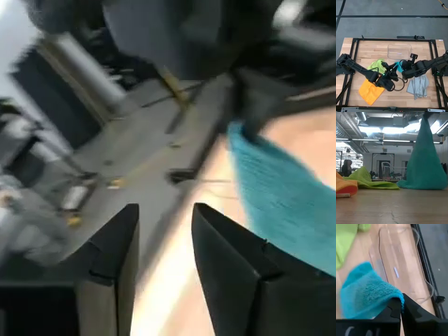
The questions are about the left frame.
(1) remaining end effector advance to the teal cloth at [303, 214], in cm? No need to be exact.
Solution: 8 cm.
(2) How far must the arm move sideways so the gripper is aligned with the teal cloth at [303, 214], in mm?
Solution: Right 98 mm.
